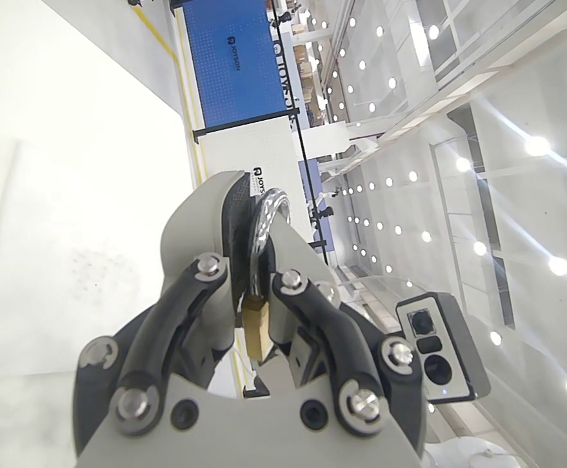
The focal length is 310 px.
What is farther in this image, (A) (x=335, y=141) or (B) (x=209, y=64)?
(A) (x=335, y=141)

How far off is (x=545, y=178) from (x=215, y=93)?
15.401 feet

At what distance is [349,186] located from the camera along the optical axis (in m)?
7.36

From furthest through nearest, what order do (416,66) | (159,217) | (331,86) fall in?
(331,86) → (416,66) → (159,217)

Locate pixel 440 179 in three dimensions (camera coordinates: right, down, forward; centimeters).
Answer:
(301.7, -104.5, 608.2)

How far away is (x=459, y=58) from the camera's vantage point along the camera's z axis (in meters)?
4.90

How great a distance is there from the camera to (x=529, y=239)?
4855 millimetres

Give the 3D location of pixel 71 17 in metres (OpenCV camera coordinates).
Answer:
(-1.052, -1.071, 1.300)

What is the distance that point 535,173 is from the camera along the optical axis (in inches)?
179.96

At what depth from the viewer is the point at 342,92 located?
6.70 metres

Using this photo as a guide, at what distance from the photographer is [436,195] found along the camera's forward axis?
6.24m

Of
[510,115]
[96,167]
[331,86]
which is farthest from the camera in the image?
[331,86]

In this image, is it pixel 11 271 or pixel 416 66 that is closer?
pixel 11 271

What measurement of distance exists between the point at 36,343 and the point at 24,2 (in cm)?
33.7

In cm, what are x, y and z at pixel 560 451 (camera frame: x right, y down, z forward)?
(432.7, 340.9, 500.0)

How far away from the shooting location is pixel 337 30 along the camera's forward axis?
20.031ft

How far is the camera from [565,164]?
13.722ft

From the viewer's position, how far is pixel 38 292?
261 mm

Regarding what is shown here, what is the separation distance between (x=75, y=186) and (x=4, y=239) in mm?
109

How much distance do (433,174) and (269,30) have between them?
4496mm

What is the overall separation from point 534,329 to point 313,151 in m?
4.67

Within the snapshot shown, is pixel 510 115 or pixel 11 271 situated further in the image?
pixel 510 115

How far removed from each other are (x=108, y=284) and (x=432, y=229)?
699.0 cm
